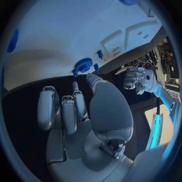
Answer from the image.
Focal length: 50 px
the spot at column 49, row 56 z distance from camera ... 6.9 centimetres
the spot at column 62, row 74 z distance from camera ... 16.5 centimetres
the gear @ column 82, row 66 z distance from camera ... 14.8 centimetres
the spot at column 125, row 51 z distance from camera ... 16.4 centimetres
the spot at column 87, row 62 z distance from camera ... 14.0 centimetres
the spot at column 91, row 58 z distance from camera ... 15.1 centimetres
